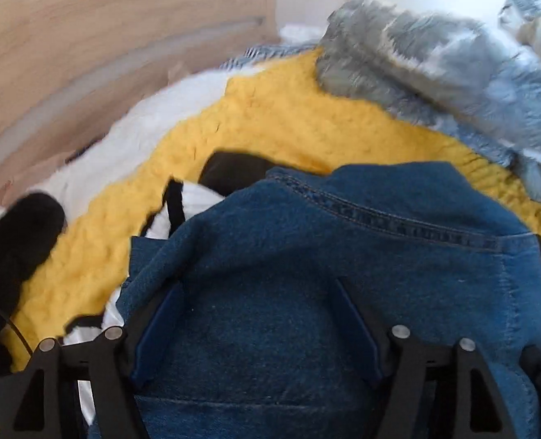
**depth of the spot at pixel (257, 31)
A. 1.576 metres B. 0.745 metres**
B.

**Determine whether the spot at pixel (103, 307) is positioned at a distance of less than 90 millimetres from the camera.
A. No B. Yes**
A.

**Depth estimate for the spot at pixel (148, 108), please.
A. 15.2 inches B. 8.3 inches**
A.

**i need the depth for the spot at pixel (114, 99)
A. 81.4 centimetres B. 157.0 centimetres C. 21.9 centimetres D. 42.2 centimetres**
D.

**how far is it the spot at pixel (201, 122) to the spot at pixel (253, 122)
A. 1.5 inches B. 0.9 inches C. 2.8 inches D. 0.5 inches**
C.

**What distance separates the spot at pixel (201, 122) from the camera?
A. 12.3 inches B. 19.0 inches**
A.

